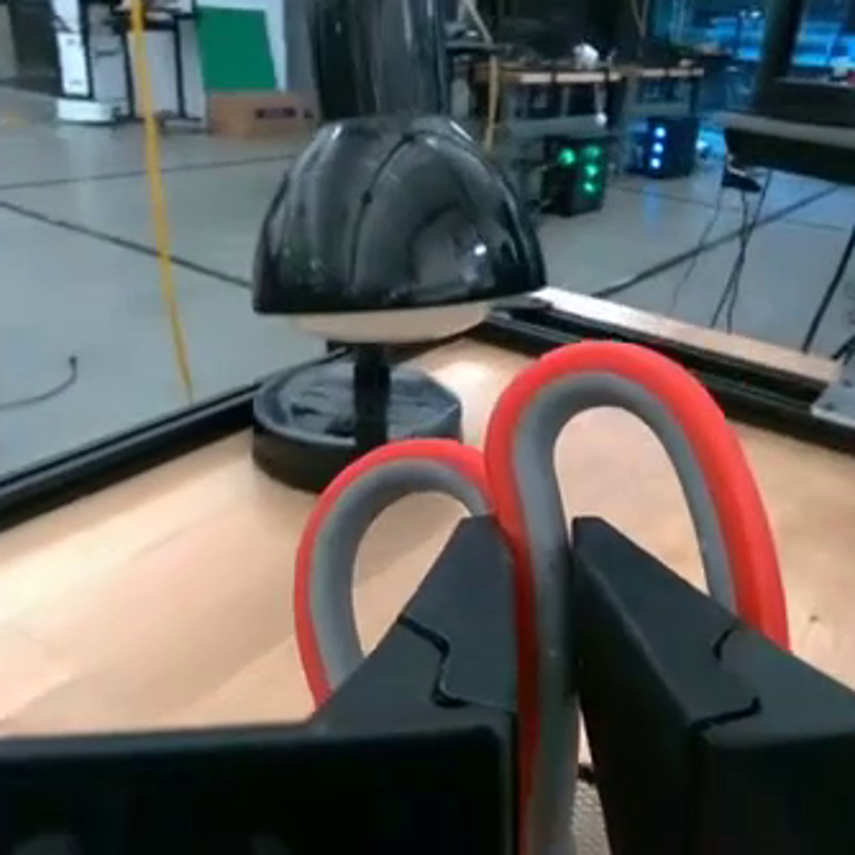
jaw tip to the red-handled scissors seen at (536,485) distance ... 0.01 m
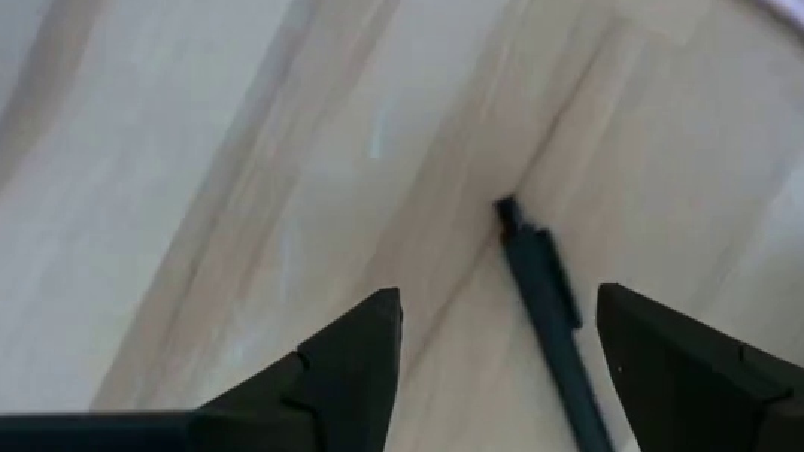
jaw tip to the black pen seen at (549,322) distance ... 0.03 m
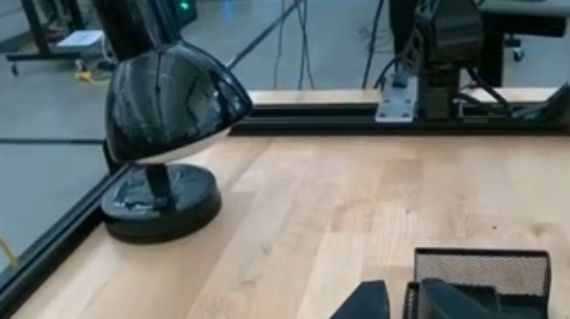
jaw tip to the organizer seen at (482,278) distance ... 0.35 m
